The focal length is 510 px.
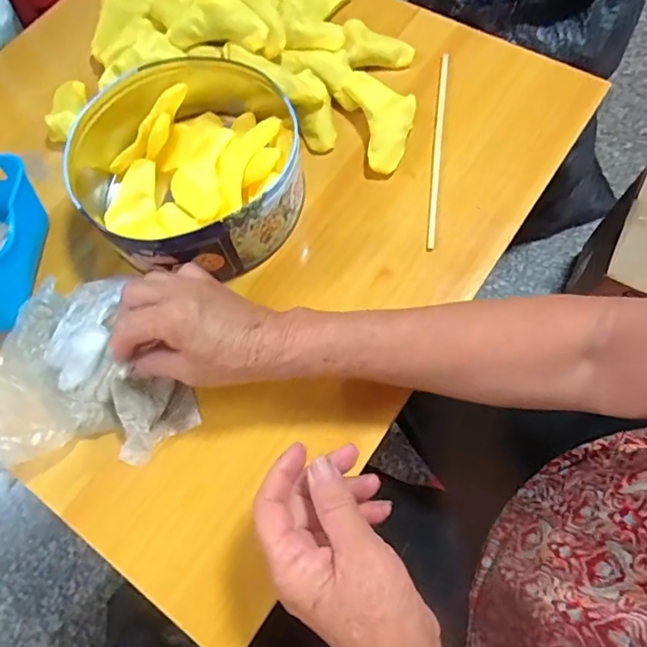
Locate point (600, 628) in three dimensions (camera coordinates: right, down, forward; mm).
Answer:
(133, 146, 247)

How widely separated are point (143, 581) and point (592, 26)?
728 mm

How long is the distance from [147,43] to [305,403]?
1.272ft

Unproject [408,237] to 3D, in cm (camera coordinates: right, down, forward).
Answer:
(7.5, -7.6, 45.4)

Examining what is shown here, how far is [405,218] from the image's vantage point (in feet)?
1.52

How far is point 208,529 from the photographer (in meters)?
0.37

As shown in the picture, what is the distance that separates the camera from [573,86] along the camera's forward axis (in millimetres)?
497

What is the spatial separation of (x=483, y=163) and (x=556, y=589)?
0.36 meters

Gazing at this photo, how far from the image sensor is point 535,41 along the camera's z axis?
59.3 cm

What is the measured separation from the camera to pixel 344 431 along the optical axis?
39.4 centimetres

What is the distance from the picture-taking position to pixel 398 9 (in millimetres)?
571

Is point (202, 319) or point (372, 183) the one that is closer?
point (202, 319)

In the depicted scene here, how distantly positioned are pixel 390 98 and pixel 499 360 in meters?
0.29

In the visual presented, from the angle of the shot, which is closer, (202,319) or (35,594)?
(202,319)

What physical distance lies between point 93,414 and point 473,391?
0.28 meters

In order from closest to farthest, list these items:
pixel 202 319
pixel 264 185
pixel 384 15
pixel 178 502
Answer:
pixel 202 319 → pixel 178 502 → pixel 264 185 → pixel 384 15

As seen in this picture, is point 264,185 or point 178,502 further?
point 264,185

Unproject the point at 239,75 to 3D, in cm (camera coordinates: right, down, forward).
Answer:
(-7.5, -22.1, 45.7)

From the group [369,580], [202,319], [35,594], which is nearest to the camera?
[369,580]

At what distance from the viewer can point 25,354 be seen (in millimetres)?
418

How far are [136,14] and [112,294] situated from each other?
1.097 feet

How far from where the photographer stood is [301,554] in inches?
10.40

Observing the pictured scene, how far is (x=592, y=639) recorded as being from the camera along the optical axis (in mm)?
250
